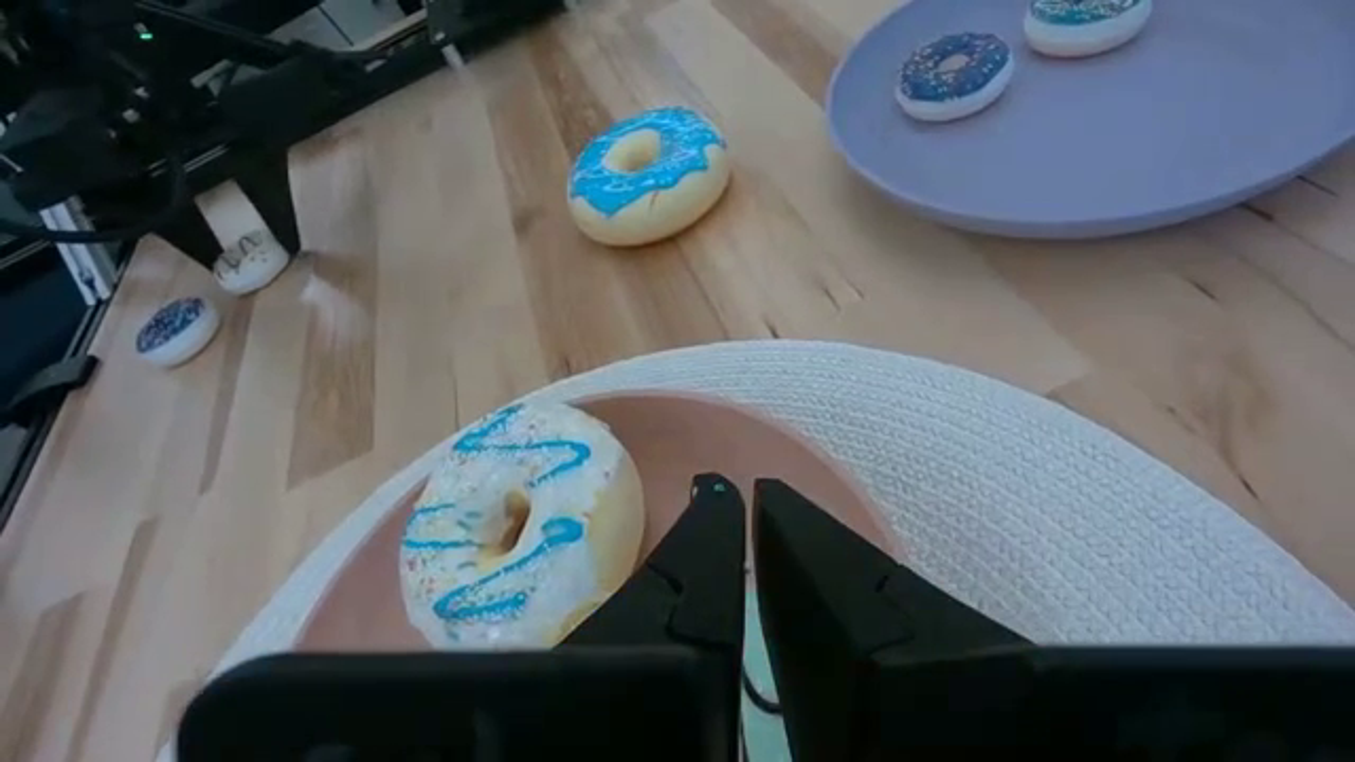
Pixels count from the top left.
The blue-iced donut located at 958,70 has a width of 5.3 centimeters.
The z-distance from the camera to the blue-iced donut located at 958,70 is 30.8 centimeters.
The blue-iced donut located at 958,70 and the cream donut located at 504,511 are 27.3 centimeters apart.
